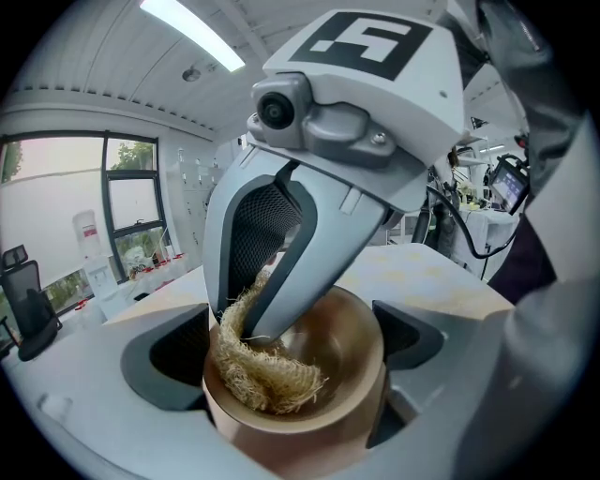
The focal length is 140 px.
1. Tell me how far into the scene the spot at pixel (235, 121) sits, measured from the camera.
2392 millimeters
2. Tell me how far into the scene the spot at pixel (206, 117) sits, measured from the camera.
1964 millimeters
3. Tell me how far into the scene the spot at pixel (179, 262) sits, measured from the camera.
1745 millimeters
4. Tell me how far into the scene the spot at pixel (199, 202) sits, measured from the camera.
1930 millimeters
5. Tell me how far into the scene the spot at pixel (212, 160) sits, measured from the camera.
2254 millimeters
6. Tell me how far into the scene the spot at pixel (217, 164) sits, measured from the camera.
2377 millimeters
